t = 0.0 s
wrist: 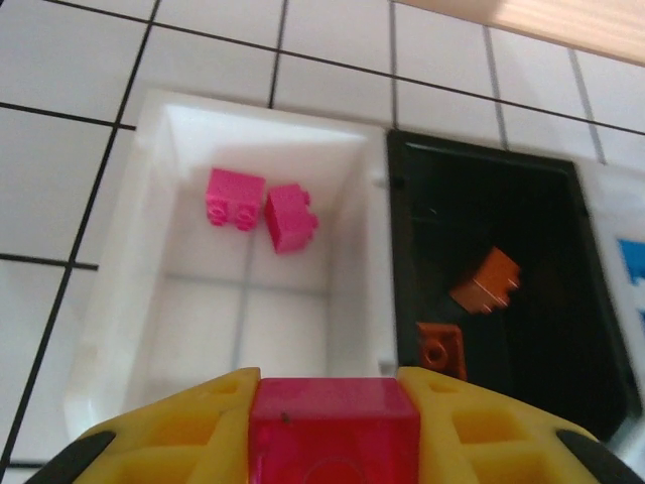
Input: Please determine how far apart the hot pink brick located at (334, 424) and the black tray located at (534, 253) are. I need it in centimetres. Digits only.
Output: 22.2
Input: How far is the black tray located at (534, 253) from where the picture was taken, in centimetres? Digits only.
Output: 24.7
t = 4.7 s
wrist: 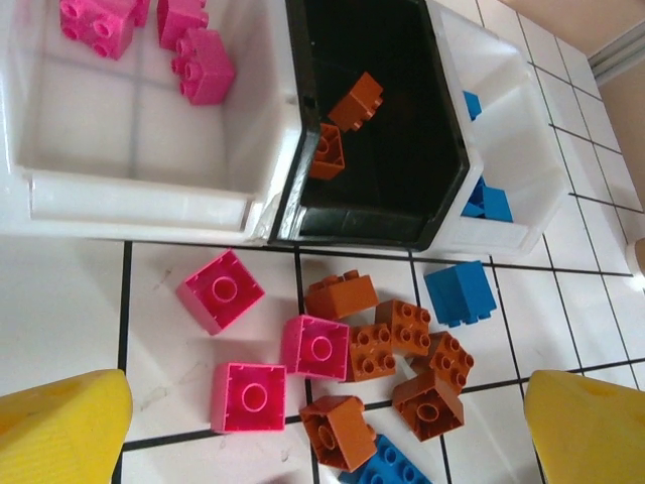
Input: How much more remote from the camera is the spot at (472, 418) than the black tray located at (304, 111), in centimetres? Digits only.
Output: 9.9
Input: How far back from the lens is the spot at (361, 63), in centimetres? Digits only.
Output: 32.8
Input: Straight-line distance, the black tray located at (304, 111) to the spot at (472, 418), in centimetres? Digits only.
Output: 24.7
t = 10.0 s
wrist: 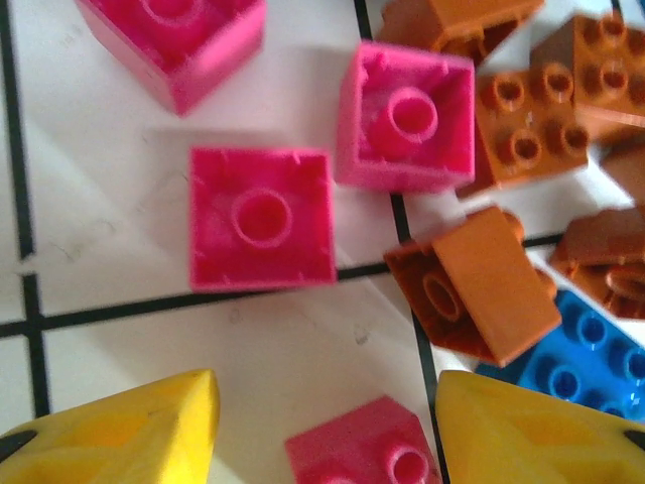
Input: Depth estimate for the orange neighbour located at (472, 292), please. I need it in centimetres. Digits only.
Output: 8.7
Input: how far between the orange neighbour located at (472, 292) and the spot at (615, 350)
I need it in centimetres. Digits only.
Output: 5.2
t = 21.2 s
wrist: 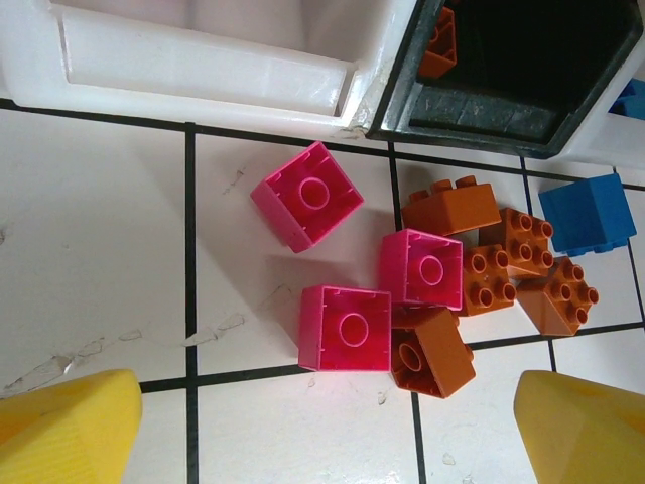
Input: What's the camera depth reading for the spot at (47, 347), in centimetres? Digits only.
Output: 13.0
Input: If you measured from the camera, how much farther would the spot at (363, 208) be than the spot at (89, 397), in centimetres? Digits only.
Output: 11.6
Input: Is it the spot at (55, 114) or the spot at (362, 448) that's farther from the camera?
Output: spot at (362, 448)
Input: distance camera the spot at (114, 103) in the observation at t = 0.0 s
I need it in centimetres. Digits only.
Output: 27.2
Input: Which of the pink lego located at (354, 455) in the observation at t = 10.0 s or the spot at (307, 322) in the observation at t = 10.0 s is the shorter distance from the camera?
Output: pink lego located at (354, 455) in the observation at t = 10.0 s
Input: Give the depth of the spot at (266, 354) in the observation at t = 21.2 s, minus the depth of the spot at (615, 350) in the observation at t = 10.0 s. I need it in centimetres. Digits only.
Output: 5.4
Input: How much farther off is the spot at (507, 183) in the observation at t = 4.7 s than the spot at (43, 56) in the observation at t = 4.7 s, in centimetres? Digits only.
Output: 13.9
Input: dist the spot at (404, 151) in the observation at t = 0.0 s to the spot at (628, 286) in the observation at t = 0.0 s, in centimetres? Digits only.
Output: 13.7
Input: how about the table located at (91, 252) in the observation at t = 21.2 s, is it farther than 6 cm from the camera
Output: yes
